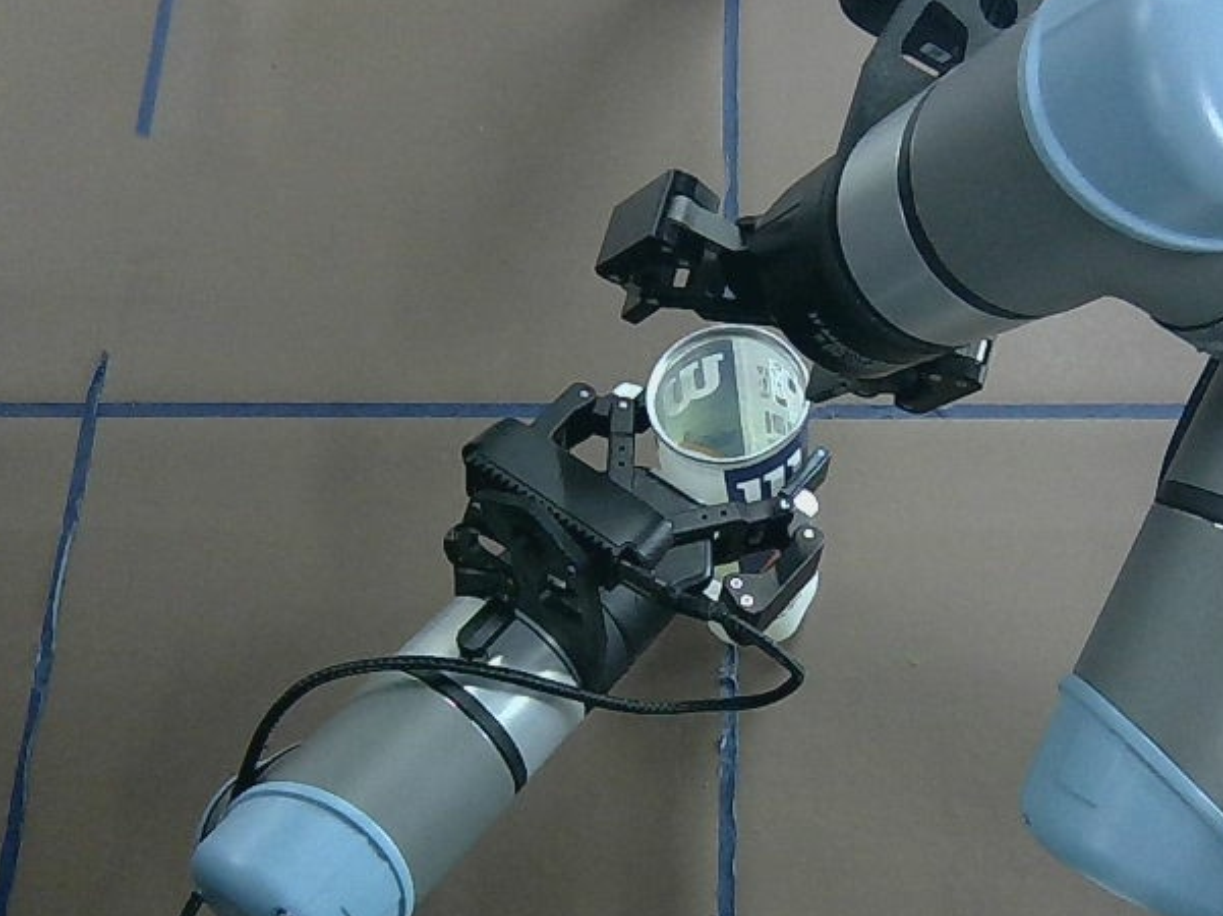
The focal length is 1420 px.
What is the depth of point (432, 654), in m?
0.559
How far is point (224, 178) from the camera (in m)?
0.952
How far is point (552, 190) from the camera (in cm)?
95.3
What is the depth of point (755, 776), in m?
0.817
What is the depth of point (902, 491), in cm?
88.0
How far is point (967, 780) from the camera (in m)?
0.819
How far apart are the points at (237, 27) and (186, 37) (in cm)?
3.5
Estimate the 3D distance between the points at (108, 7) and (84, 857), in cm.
60.5
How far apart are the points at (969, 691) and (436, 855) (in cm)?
38.5
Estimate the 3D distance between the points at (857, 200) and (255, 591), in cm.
55.8
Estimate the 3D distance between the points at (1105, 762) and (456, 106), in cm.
76.3
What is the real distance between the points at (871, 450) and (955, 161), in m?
0.519
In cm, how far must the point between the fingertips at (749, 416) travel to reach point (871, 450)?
20.7
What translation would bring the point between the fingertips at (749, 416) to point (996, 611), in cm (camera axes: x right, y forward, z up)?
14.6, 15.6, -9.9
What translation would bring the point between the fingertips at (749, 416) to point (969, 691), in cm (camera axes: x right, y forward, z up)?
12.8, 13.8, -14.5
